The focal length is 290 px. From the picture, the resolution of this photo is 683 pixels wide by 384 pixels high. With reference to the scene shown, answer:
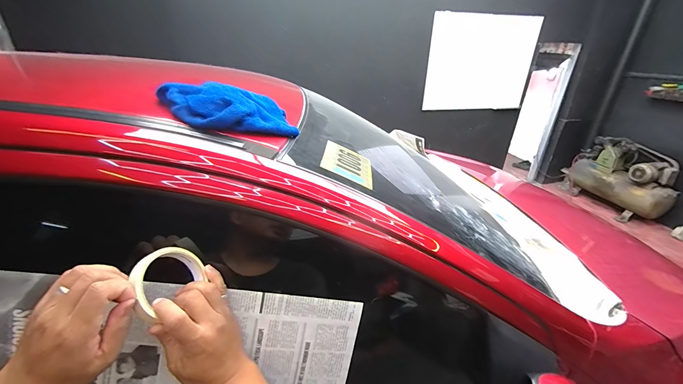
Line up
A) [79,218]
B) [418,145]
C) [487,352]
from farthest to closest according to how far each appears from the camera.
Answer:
[418,145] → [79,218] → [487,352]

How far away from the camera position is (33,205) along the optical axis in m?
0.531

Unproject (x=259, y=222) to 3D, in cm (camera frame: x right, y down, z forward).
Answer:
(-20.5, 7.5, 71.7)

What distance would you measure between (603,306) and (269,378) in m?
0.758

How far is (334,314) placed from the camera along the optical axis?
45.0cm

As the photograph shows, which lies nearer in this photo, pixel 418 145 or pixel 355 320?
pixel 355 320

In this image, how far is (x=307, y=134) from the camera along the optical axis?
575mm

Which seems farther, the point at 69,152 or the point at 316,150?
the point at 316,150

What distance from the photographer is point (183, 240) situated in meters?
0.443

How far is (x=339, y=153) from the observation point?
56.4 cm

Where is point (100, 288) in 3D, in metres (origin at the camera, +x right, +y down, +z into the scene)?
(-0.243, 0.097, 0.290)

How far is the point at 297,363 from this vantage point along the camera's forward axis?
1.495 ft

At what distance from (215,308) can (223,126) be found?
27.3 centimetres

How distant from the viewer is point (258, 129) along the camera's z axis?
1.585 ft

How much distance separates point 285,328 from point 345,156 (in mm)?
320

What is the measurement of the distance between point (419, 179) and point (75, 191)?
71.1cm

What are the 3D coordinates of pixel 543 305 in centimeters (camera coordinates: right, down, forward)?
(38.3, 21.6, 54.4)

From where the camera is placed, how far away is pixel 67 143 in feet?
1.322

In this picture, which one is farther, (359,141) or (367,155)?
(359,141)

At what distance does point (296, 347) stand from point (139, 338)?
22.1 centimetres

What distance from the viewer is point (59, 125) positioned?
1.310 feet

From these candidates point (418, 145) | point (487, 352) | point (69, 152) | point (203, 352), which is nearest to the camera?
point (203, 352)

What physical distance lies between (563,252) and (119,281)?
109.6 cm
